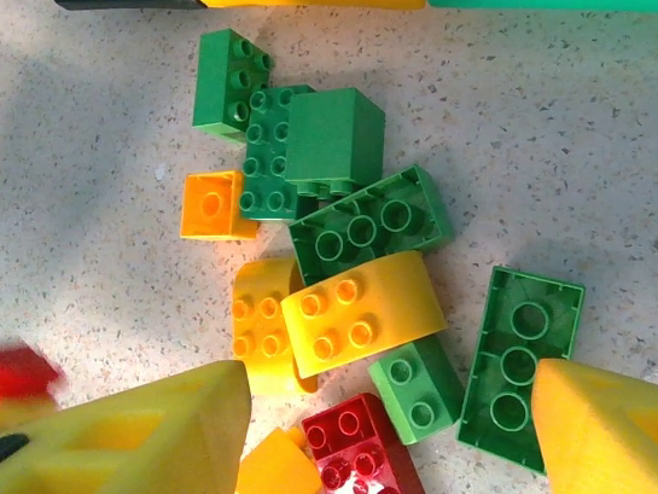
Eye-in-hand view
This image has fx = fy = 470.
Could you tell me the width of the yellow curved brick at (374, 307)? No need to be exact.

~3 cm

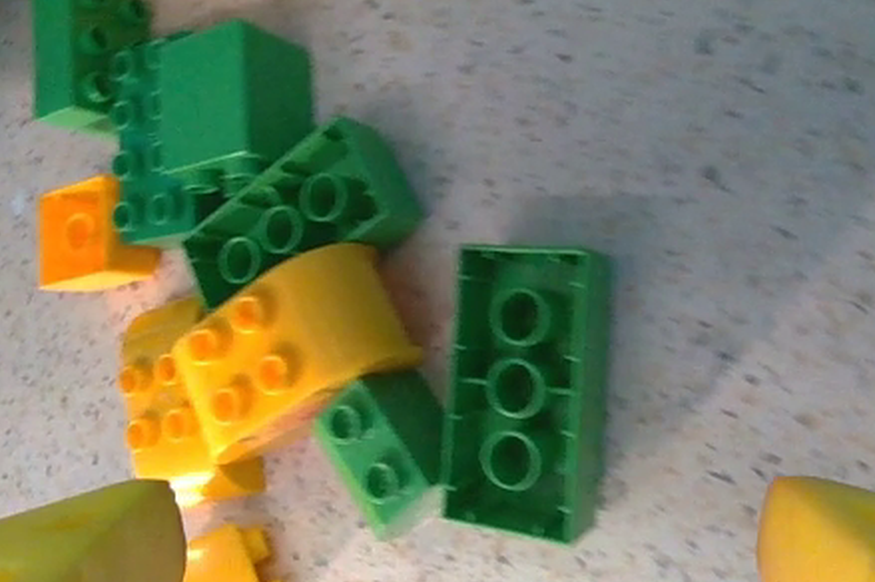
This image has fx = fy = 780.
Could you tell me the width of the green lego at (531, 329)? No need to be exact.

~3 cm

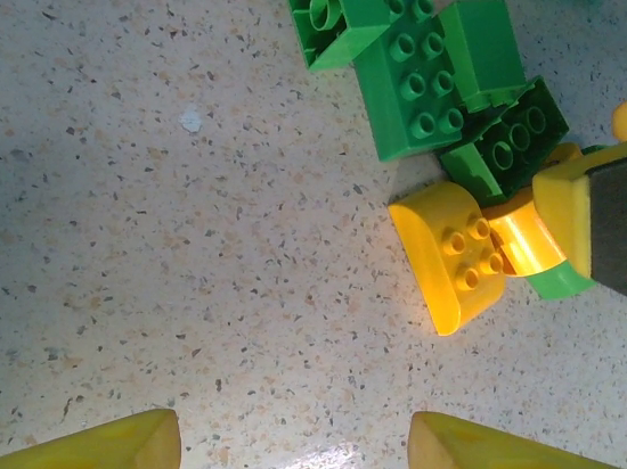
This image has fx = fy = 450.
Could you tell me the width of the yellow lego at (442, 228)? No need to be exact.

~3 cm

